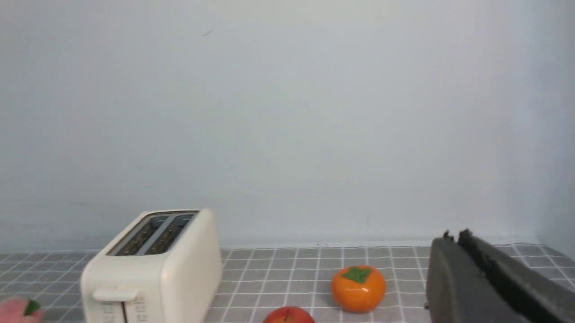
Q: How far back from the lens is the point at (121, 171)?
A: 86.3 centimeters
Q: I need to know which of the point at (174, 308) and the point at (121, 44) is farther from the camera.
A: The point at (121, 44)
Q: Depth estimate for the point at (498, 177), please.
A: 78.5 centimeters
